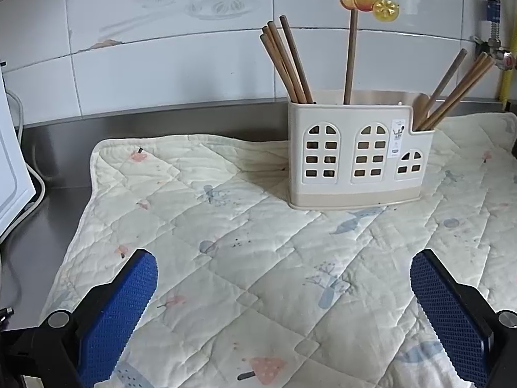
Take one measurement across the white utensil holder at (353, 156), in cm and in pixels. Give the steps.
Actual span ≈ 15.3 cm
Opposite edges: (360, 92), (362, 207)
Apparent span = √((362 - 360)² + (207 - 92)²) = 115 px
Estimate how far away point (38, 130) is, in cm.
43.1
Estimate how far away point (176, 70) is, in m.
0.441
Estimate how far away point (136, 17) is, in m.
0.394
